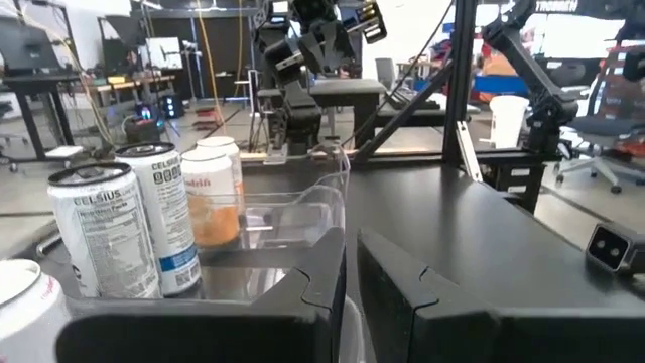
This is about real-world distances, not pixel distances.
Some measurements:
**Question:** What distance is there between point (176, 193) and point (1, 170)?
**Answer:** 575.5 centimeters

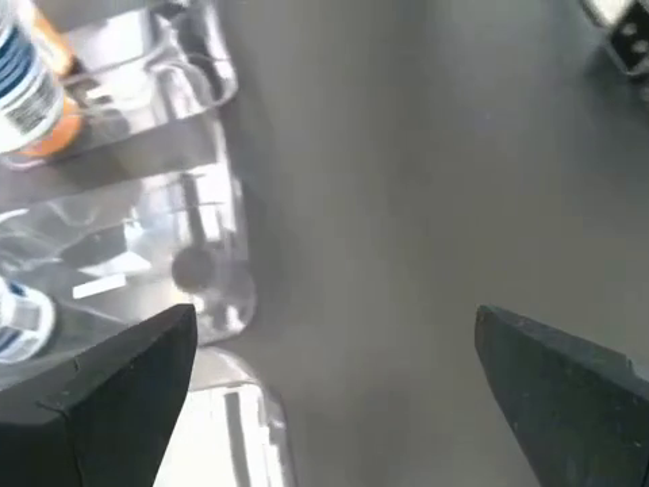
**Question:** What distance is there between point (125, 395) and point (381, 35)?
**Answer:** 41.1 centimeters

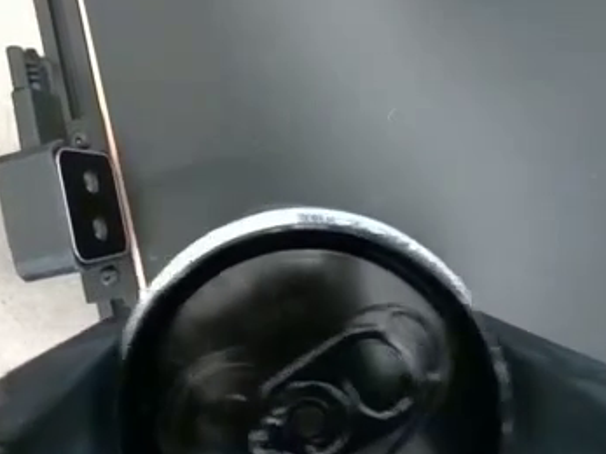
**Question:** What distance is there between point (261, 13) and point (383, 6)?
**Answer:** 4.6 centimeters

